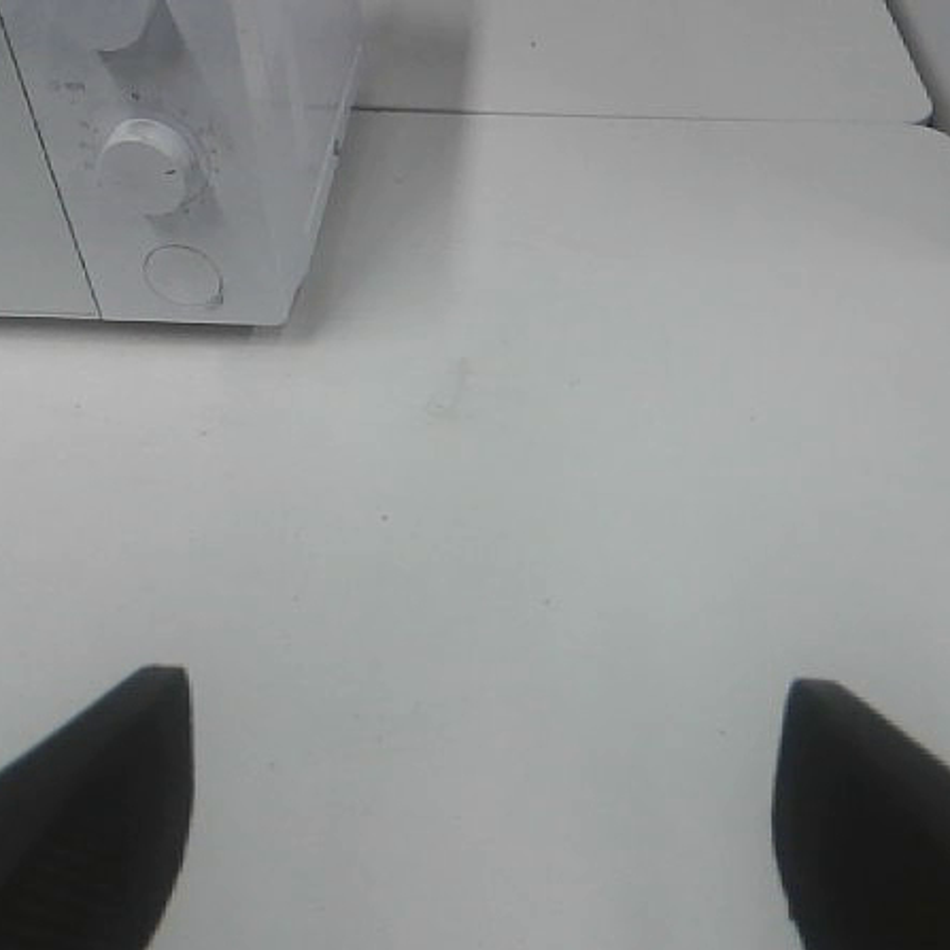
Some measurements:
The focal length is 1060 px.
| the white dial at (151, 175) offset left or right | Left 5.4 in |
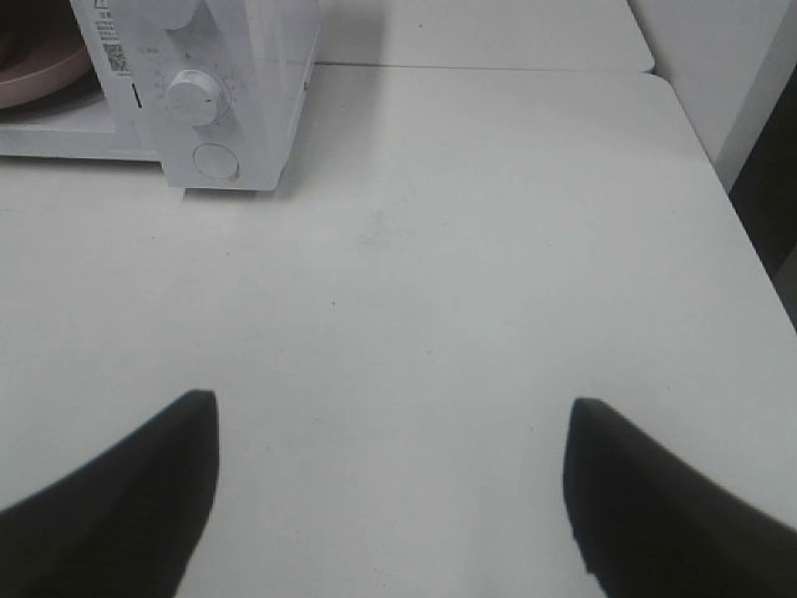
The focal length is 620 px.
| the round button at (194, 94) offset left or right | Left 5.4 in |
